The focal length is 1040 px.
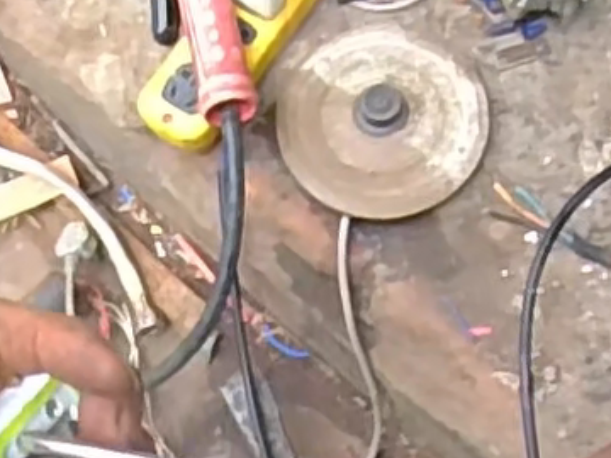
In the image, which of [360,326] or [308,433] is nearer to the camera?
[360,326]

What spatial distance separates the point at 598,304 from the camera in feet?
2.230

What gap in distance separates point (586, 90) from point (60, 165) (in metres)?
0.440

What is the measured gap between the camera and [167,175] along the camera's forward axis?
80.9cm

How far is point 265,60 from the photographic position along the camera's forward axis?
2.445 feet

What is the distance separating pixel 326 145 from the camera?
721 millimetres

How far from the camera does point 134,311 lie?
852 millimetres

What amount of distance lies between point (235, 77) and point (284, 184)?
0.094 m

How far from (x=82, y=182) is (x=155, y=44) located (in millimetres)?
175

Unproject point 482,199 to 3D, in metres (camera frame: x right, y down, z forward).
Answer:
(0.123, -0.021, 0.715)

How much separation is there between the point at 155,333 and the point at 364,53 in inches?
11.24

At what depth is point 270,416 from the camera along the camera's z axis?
766mm

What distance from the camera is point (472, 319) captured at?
697 mm

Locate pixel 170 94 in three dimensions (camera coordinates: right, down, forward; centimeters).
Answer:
(-9.3, -9.4, 72.9)

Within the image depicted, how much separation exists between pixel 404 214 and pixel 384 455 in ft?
0.695

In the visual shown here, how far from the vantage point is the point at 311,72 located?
0.744 metres

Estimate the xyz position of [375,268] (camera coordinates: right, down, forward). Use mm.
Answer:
(50, 28, 724)

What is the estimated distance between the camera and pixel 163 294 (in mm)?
866

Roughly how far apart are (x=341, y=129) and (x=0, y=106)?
0.376 metres
